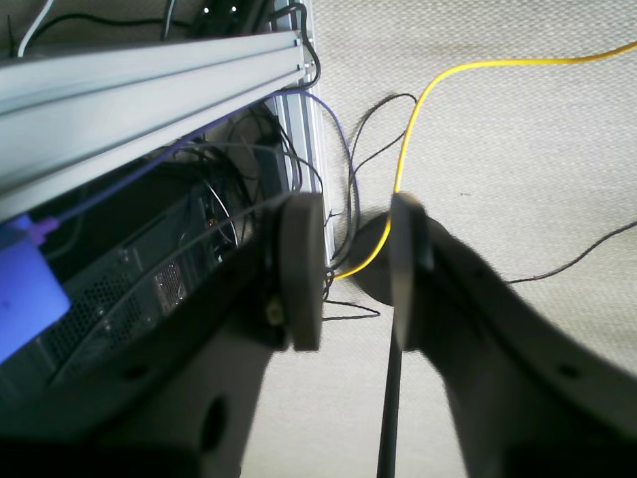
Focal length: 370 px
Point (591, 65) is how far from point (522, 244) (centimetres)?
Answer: About 24.0 centimeters
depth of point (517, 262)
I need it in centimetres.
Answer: About 52.9 centimeters
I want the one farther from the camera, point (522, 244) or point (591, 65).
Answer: Point (522, 244)
